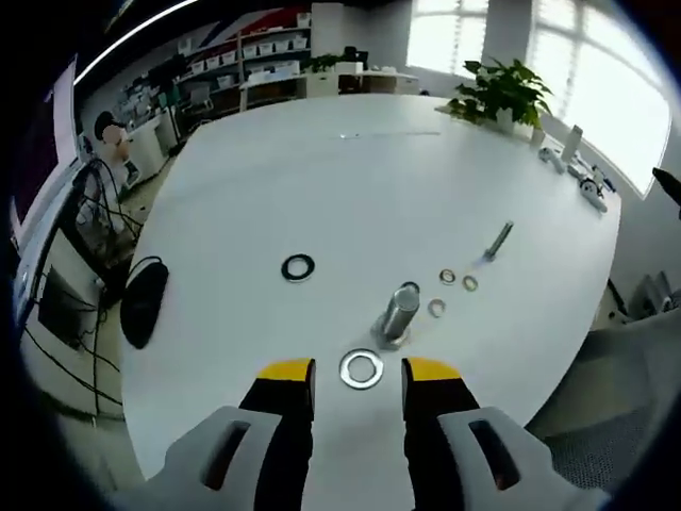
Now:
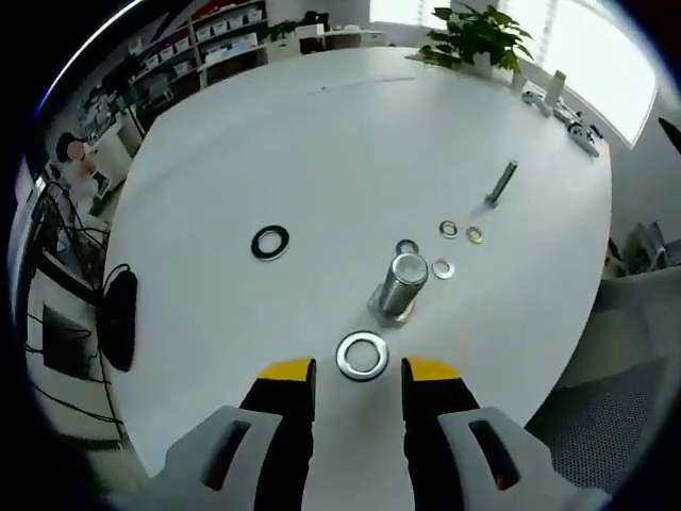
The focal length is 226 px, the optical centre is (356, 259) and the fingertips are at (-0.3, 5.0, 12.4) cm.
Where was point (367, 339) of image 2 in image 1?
[366, 356]
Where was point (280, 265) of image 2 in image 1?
[304, 288]
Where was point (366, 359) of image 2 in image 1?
[364, 372]
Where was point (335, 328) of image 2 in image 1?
[342, 344]
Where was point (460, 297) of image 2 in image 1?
[450, 335]
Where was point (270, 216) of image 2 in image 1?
[297, 244]
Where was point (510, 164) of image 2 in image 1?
[506, 224]
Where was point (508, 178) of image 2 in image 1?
[505, 235]
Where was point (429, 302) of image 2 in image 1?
[423, 333]
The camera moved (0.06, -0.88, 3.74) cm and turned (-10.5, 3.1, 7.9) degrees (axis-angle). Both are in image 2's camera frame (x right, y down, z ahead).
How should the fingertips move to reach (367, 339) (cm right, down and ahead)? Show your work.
Same point in image 1: (366, 356)
Lens distortion: too large to triangulate
Depth by eye ≈ 15.0 cm
Right of the camera ≈ 0.8 cm
Down from the camera ≈ 5.6 cm
Offset = (right, down, depth) − fingertips = (0.8, 5.6, 15.0) − (-0.3, 5.0, 12.4) = (1.1, 0.6, 2.6) cm
Is that point where the fingertips would close? no
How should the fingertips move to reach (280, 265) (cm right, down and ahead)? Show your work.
Same point in image 1: (304, 288)
Lens distortion: too large to triangulate
Depth by eye ≈ 17.8 cm
Right of the camera ≈ -6.2 cm
Down from the camera ≈ 0.5 cm
Offset = (right, down, depth) − fingertips = (-6.2, 0.5, 17.8) − (-0.3, 5.0, 12.4) = (-5.9, -4.5, 5.4) cm
Is that point where the fingertips would close? no
